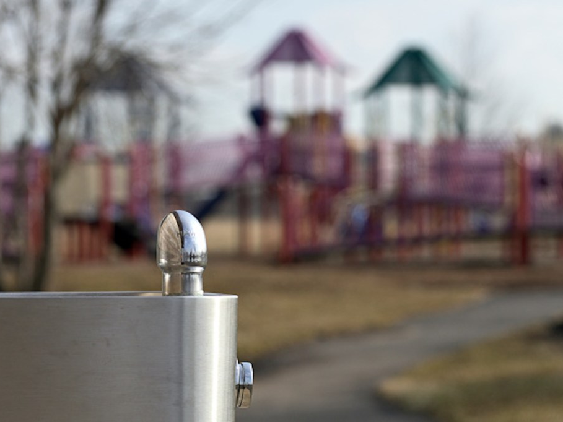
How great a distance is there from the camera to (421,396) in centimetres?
893

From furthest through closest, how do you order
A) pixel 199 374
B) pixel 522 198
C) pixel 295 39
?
pixel 295 39
pixel 522 198
pixel 199 374

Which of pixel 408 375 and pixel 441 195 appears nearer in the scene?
pixel 408 375

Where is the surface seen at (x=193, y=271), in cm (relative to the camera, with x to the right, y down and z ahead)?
(-15, 11, 227)

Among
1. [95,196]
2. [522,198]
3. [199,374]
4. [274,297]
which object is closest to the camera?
[199,374]

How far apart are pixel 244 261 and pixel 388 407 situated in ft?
56.0

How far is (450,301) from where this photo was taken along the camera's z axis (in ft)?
53.3

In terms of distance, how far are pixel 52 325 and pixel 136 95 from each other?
1495cm

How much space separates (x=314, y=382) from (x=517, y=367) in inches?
60.7

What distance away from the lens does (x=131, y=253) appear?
27479 mm

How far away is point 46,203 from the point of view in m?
13.9

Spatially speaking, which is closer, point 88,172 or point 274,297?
point 274,297

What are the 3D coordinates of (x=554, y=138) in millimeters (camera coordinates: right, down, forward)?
(9735, -2572, 47047)

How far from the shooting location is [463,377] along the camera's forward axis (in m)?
9.61

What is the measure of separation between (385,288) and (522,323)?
5539 mm

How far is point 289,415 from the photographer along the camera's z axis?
8.41 meters

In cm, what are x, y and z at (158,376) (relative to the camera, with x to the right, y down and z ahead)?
(-20, 27, 216)

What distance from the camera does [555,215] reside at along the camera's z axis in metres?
23.2

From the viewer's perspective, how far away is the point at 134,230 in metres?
27.3

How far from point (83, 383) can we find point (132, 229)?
25.3m

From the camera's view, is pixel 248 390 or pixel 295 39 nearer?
pixel 248 390

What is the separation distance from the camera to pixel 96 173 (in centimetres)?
2724

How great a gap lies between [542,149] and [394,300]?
12.8 meters
